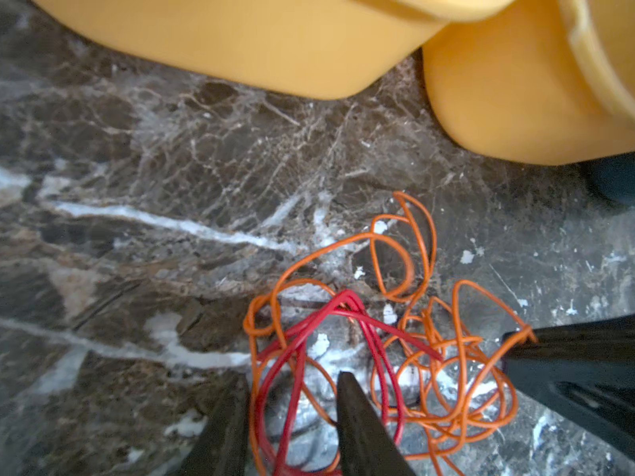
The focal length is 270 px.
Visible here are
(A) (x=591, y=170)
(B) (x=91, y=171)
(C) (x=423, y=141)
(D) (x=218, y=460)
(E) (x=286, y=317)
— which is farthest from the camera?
(A) (x=591, y=170)

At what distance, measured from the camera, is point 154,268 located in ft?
0.28

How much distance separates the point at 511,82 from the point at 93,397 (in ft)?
0.59

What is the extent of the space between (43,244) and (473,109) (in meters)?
0.17

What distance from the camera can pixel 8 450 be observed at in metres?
0.07

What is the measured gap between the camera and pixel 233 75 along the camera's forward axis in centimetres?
9.1

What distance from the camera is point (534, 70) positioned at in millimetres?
105

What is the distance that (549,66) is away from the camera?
0.333ft

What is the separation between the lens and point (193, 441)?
3.46 inches

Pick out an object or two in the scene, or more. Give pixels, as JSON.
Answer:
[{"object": "red cable", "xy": [298, 330]}]

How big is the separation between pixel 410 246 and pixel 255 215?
8.1 centimetres

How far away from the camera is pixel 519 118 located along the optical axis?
0.12 m

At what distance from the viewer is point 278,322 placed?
3.82 inches

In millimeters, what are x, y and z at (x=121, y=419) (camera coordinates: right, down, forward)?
(-62, 54, 78)

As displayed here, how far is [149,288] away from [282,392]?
6.2 centimetres

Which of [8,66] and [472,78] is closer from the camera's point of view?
[8,66]

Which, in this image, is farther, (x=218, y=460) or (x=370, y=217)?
(x=370, y=217)

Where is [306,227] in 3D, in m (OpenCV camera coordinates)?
(-0.005, -0.004, 0.114)
